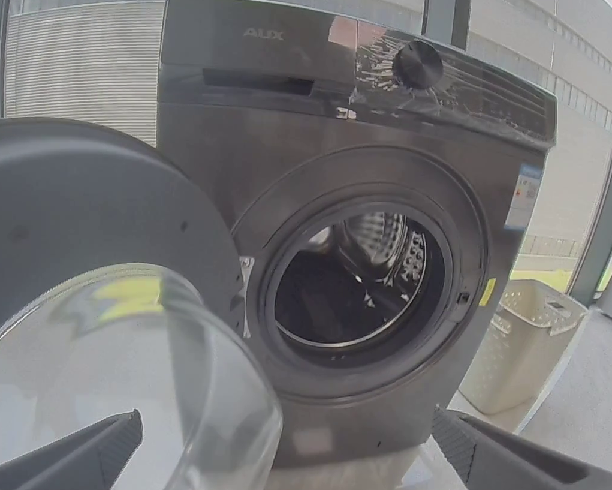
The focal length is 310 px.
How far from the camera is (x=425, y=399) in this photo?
0.598 m

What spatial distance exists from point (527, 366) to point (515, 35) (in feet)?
3.856

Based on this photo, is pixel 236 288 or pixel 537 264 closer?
pixel 236 288

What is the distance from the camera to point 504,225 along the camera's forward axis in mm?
467

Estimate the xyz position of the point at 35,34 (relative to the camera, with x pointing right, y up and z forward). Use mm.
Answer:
(-820, 672, 644)

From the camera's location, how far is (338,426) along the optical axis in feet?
1.859

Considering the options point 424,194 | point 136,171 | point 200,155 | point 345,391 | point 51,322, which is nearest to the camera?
point 51,322

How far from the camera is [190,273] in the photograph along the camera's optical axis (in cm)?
24.8

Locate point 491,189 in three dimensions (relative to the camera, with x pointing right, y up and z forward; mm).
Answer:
(281, 85, 434)

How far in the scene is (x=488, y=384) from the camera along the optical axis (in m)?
0.796

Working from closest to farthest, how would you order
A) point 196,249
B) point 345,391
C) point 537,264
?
point 196,249 → point 345,391 → point 537,264

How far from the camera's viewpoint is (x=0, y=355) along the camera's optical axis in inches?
3.83

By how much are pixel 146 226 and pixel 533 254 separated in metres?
1.787

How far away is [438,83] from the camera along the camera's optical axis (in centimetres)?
35.1

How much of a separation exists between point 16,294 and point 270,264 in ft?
1.016

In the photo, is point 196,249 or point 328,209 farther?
point 328,209

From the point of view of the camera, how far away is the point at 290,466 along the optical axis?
0.595m

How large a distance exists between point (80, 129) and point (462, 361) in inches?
27.04

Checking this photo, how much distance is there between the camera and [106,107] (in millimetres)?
796

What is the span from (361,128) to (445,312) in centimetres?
34.9

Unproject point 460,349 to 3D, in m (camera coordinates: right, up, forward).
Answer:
(0.304, -0.201, 0.559)

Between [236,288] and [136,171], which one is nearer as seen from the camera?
[136,171]

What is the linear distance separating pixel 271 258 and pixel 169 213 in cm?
20.7
